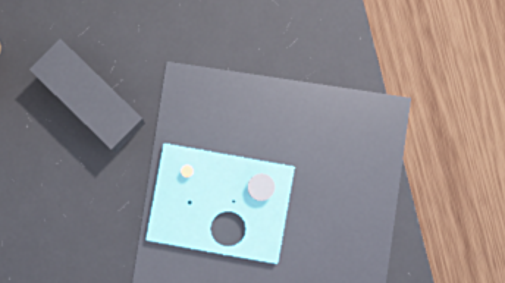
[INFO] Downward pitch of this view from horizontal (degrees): 81
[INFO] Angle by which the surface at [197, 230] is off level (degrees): 0
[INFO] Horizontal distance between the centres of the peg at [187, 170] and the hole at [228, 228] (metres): 0.09
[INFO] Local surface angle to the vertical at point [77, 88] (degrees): 90
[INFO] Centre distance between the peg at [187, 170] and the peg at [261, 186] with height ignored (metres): 0.10
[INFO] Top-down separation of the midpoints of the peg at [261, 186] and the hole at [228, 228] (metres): 0.07
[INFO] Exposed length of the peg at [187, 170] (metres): 0.01
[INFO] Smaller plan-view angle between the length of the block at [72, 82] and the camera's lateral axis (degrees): 44
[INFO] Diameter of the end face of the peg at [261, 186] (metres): 0.03
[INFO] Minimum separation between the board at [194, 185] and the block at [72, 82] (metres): 0.04
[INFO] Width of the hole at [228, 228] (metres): 0.05
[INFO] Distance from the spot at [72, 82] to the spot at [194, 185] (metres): 0.20
